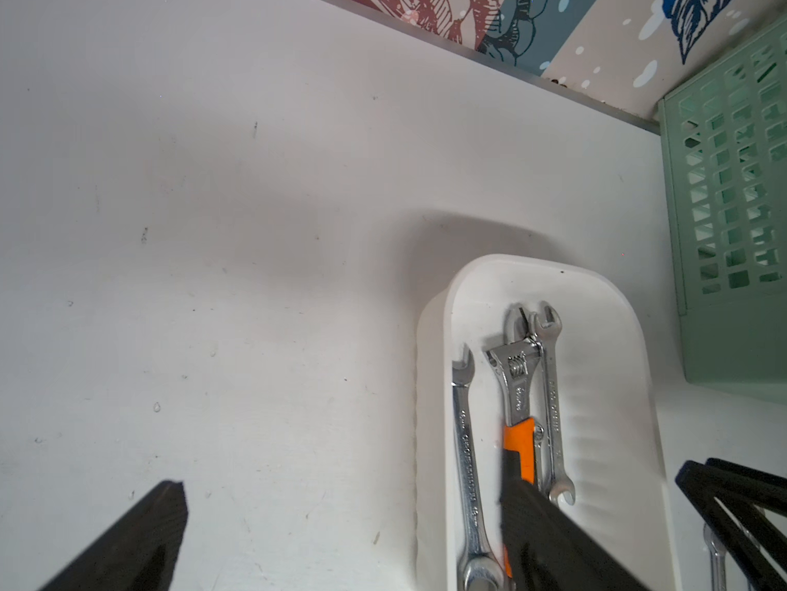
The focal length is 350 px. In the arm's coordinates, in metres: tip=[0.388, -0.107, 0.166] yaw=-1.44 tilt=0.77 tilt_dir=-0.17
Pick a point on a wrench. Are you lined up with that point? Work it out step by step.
Wrench: at (480, 567)
Going straight down, the gripper lands at: (283, 433)
Error right in the image ~ 0.143 m
Error up in the image ~ -0.089 m
Image right, in the arm's axes = (cos(yaw), sin(yaw)) = (cos(-1.44), sin(-1.44)) = (0.130, -0.991)
Image up, in the arm's axes = (-sin(yaw), cos(yaw)) = (0.991, 0.130)
Move = error right * image right + error up * image up = 0.143 * (0.130, -0.991) + (-0.089) * (0.991, 0.130) = (-0.070, -0.153) m
Goal = tip + move = (0.388, -0.107) + (-0.070, -0.153) = (0.318, -0.260) m
Length of the move = sqrt((-0.070)**2 + (-0.153)**2) = 0.168 m
Lined up (within 0.02 m)? 0.168 >= 0.02, so no
